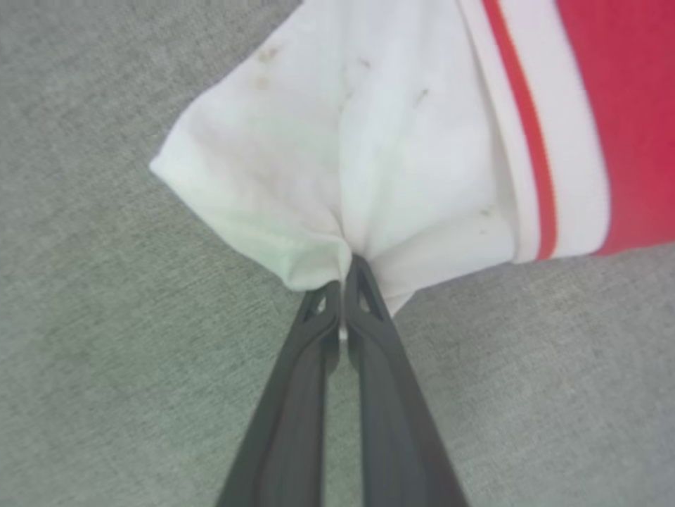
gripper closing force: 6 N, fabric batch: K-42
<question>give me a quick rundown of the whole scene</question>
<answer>Two dark gripper fingers come in from the bottom and hold a bunched edge of white fabric. The fabric has a red stripe and a solid red section toward the upper right, plus a few faint stains. Everything is over a plain grey, woven-looking surface.</answer>
<question>How much distance separates the camera from the garment at (x=361, y=141)?</question>
<answer>About 9.1 centimeters from the camera.</answer>
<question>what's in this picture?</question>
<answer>A dark two-fingered gripper is pinching a piece of white fabric with red trim over a grey textured surface.</answer>
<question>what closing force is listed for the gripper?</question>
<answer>The listed closing force is 6 N.</answer>
<question>depth from camera for pixel (x=217, y=33)</question>
<answer>About 9.1 centimeters.</answer>
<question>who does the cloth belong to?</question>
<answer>Can't tell who owns it from a photo.</answer>
